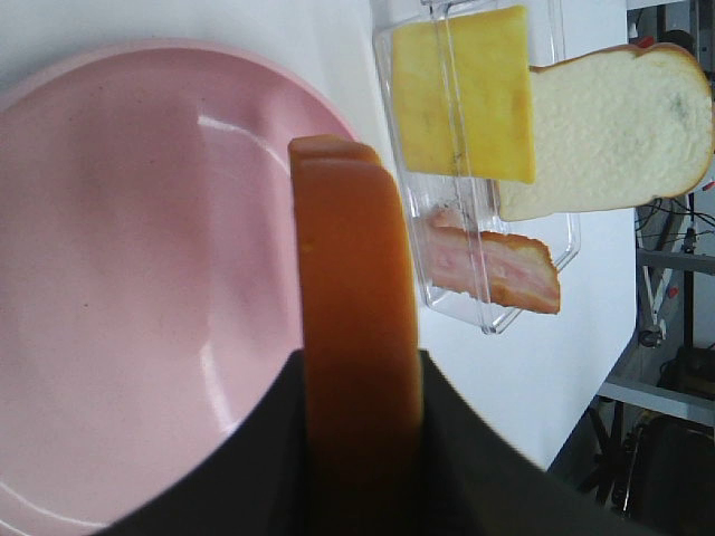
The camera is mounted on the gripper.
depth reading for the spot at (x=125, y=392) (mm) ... 212
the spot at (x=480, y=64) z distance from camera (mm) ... 261
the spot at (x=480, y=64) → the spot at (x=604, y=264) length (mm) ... 419
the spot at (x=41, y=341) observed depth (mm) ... 189
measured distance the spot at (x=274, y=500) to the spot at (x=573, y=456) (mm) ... 2662
